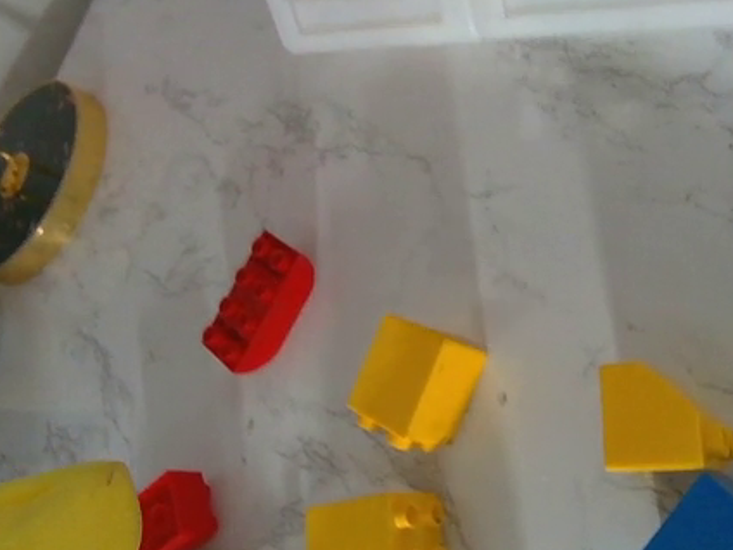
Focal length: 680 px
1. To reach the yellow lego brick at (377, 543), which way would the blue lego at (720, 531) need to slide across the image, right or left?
Left.
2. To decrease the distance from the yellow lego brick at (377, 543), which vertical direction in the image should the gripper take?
Down.
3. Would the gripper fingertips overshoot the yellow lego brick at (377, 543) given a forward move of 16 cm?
Yep.
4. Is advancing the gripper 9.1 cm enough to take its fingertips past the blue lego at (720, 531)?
Yep.
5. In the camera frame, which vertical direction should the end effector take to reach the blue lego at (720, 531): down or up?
Down.
